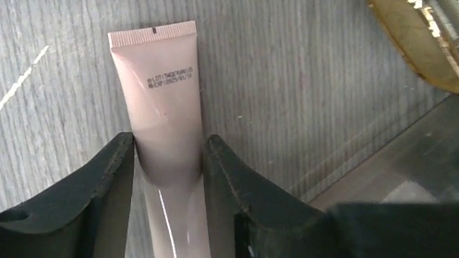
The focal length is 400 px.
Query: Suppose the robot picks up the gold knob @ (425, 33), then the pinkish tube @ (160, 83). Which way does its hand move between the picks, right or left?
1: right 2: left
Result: 2
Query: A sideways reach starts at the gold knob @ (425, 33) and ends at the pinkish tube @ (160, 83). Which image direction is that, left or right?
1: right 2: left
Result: 2
